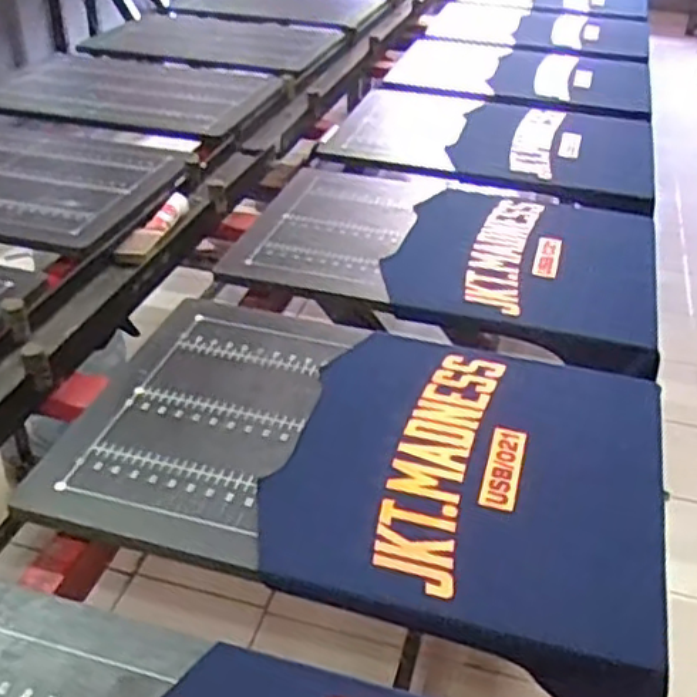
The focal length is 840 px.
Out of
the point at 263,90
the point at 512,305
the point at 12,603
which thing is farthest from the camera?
the point at 263,90

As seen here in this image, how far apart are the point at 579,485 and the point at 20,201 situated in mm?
1019

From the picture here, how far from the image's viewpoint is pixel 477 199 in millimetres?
1495

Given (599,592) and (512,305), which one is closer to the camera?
(599,592)

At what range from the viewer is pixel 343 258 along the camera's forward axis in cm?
126.6

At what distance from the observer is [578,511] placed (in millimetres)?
831

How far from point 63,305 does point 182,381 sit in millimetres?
301

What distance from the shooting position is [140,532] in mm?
774

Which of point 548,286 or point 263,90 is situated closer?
point 548,286

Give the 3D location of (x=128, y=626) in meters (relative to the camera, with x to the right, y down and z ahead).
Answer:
(-0.179, 0.227, 0.683)

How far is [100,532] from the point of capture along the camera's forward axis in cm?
77.5

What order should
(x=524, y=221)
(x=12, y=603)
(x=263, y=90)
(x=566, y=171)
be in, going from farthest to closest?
(x=263, y=90) → (x=566, y=171) → (x=524, y=221) → (x=12, y=603)

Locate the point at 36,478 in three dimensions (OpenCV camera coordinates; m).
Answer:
(-0.307, 0.128, 0.821)

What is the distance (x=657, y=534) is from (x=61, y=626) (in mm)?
542

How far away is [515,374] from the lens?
102.1 centimetres

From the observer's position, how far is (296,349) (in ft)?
3.392

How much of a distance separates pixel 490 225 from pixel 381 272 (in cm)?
27.0

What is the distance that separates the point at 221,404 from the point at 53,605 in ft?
1.007

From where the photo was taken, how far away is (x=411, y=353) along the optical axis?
105.4 centimetres

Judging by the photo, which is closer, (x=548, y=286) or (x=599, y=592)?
(x=599, y=592)

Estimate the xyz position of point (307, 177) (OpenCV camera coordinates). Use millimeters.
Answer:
(-74, -312, 1520)

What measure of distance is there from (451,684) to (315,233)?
30.47 inches

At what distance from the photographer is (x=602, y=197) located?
1.504 m
